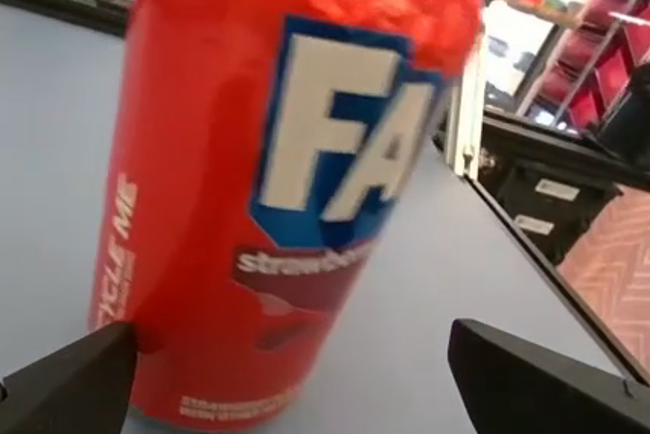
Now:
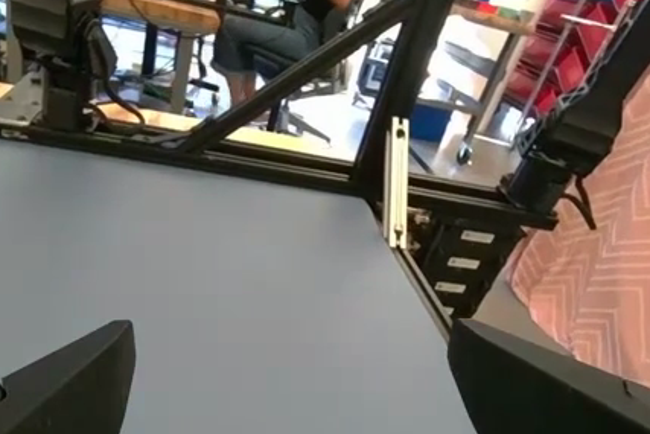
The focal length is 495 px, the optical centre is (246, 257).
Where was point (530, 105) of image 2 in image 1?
[564, 108]
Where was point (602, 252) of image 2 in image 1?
[643, 260]
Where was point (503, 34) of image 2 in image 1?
[545, 28]
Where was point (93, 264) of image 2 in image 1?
[27, 122]
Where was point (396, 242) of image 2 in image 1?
[463, 170]
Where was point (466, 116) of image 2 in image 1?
hidden
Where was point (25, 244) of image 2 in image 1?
out of view
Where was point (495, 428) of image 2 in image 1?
on the gripper
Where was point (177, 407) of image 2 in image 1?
hidden
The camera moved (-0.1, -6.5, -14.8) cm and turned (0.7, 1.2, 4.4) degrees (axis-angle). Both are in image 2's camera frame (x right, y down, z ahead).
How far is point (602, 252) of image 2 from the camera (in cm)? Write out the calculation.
Match in image 1: (643, 260)
Lens distortion: too large to triangulate
Estimated depth: about 220.6 cm
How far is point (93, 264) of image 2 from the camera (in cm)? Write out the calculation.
Match in image 1: (27, 122)
Lens distortion: small
Without the rotation = (27, 122) rotated by (-0.7, -1.2, -4.4) degrees = (6, 145)
Parallax in y = 145 - 264 = -119 px
Pixels from centre = 145 - 257 = -112 px
Depth = (focal length * move down - pixels from centre * move ahead) / parallax = (495 * (-6.5) - (-112) * (-14.8)) / (-119) = (-3217.5 - 1657.6) / (-119) = -4875.1 / (-119) = 41.0 cm
